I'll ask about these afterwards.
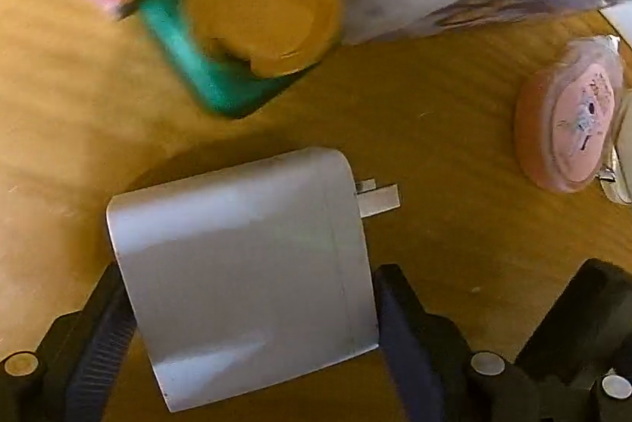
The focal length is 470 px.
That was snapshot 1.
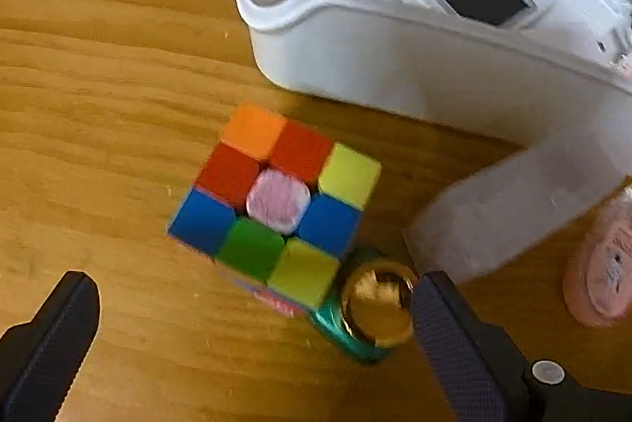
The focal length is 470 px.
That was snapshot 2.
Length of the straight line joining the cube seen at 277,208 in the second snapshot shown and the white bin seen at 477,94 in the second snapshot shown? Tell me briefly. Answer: roughly 97 mm
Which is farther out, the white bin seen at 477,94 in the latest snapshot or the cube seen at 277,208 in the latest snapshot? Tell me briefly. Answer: Probably the white bin.
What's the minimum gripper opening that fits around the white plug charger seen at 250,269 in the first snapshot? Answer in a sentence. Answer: I'd estimate 56 mm.
